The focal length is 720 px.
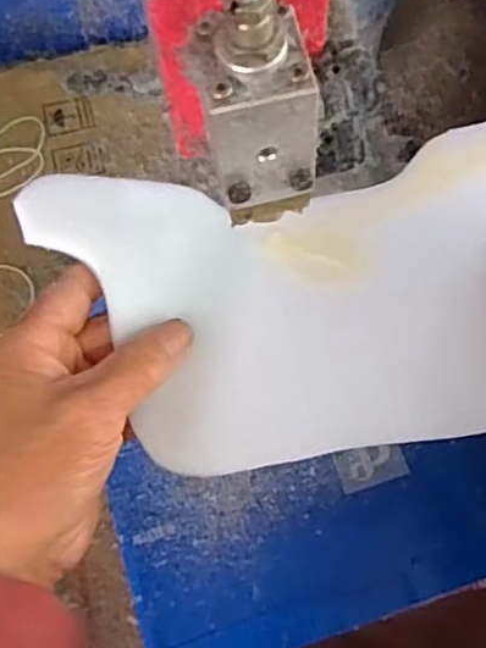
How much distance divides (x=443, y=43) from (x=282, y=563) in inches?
17.51

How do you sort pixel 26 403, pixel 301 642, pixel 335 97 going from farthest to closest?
pixel 301 642 > pixel 26 403 > pixel 335 97

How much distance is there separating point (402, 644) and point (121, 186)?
41.1 cm

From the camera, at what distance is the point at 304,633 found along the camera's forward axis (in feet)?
1.48

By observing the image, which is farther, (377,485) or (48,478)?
(377,485)

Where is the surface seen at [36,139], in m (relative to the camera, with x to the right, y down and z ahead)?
(-0.167, -0.149, 0.588)

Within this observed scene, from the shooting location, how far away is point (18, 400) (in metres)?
0.28

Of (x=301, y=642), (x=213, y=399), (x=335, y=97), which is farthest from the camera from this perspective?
(x=301, y=642)

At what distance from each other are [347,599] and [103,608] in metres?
0.15

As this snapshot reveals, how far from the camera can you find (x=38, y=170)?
0.58 m

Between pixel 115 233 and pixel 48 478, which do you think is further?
pixel 115 233

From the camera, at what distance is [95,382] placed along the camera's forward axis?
288 mm

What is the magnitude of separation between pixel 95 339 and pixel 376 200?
0.14m

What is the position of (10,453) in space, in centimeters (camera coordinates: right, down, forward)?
(-8.5, 4.7, 26.9)

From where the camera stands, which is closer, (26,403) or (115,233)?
(26,403)

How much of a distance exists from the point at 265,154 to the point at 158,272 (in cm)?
9.8

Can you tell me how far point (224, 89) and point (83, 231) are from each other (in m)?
0.13

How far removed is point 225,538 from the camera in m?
0.47

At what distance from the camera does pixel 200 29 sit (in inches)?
8.74

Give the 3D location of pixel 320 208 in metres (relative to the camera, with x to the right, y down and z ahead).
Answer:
(0.035, -0.053, 0.324)

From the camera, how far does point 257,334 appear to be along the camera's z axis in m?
0.32

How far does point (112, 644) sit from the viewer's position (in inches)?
17.87

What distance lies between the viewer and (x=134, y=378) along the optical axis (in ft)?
0.98
